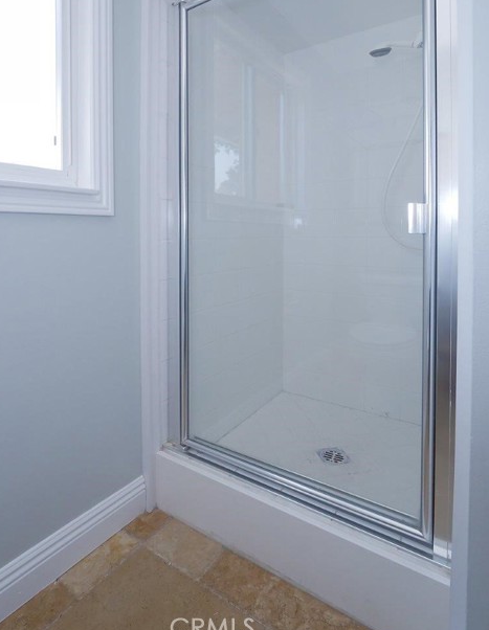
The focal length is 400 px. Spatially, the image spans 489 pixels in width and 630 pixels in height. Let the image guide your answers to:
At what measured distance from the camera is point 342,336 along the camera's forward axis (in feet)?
6.79

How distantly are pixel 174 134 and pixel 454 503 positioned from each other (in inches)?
58.6

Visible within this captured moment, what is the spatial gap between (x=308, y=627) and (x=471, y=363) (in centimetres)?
87

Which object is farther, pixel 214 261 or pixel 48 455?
pixel 214 261

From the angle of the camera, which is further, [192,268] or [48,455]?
[192,268]

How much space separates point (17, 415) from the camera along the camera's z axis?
114 centimetres

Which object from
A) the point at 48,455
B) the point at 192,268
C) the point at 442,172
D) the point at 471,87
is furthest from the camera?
the point at 192,268

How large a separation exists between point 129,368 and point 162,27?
4.12 feet

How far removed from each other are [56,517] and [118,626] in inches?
14.4

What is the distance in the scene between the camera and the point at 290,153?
198 cm

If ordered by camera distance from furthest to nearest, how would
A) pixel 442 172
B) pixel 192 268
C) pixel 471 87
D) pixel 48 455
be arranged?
1. pixel 192 268
2. pixel 48 455
3. pixel 442 172
4. pixel 471 87

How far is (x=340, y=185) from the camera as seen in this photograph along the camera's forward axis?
1.94 meters

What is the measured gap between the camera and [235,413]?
1.84 m

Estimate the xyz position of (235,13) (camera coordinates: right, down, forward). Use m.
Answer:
(-0.04, -1.28, 1.66)

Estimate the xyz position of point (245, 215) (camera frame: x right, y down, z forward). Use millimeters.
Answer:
(5, -483, 1902)

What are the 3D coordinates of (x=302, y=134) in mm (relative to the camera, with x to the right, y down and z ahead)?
(291, -914, 1987)

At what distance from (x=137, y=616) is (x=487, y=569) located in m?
0.92

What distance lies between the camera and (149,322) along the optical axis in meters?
1.50

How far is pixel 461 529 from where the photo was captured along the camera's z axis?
905 mm

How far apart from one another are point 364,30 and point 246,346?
1.59 meters

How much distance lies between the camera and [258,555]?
1.32 meters

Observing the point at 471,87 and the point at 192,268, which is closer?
the point at 471,87

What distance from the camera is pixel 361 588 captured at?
1115mm
